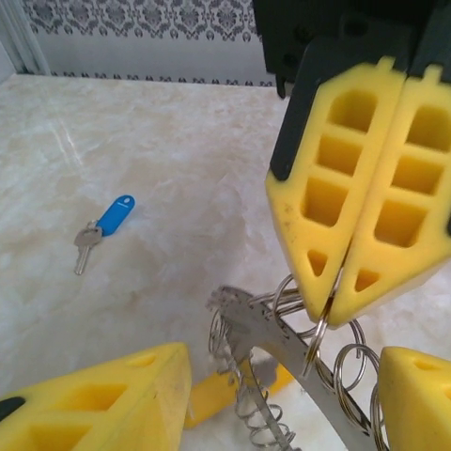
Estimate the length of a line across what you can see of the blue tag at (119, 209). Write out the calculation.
Actual size ≈ 4.4 cm
Opposite edges: (102, 230), (131, 195)
Apparent size = sqrt((131 - 102)^2 + (230 - 195)^2) = 45 px
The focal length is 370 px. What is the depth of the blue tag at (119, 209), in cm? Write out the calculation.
Depth = focal length * actual size / apparent size = 370 * 4.4 / 45 = 36.2 cm
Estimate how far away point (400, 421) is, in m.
0.078
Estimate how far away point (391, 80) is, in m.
0.087
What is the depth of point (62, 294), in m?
0.300
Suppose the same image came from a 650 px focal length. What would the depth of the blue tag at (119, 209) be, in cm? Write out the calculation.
Depth = focal length * actual size / apparent size = 650 * 4.4 / 45 = 63.6 cm
